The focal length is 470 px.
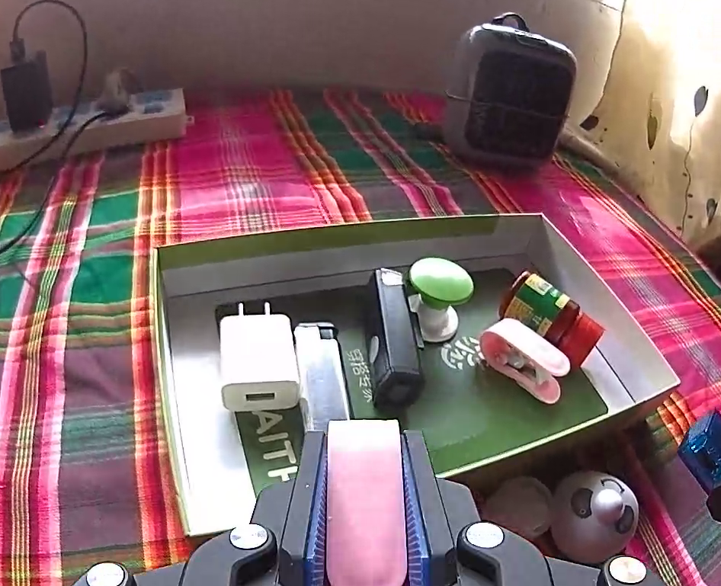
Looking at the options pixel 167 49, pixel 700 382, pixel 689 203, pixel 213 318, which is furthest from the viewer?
pixel 689 203

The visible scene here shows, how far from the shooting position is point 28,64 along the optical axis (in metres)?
0.300

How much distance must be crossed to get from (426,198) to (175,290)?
20.5cm

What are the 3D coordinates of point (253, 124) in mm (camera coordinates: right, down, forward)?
(-102, -163, 424)

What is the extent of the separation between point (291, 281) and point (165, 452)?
116 millimetres

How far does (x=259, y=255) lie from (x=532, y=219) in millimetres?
179

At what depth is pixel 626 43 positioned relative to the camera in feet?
1.647

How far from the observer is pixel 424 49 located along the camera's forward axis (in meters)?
0.523

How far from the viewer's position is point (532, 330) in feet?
0.787

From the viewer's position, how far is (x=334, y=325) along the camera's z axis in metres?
0.229

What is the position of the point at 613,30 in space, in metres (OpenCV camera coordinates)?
(0.363, -0.385, 0.530)

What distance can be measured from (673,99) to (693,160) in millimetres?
86

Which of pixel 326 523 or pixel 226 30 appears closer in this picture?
pixel 326 523

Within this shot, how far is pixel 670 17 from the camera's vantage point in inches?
17.84

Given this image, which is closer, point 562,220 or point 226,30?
point 562,220

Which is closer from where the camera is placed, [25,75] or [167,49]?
[25,75]

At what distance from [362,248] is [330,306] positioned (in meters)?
0.038

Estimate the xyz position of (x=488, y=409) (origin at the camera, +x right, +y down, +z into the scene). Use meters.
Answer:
(0.062, 0.056, 0.217)

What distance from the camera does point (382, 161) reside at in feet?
1.319

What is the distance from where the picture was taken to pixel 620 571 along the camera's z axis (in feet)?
0.201

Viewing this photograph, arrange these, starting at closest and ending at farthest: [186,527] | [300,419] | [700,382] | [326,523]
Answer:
[326,523], [186,527], [300,419], [700,382]

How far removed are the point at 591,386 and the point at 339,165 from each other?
10.18 inches

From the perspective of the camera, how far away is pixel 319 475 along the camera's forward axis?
0.099 m
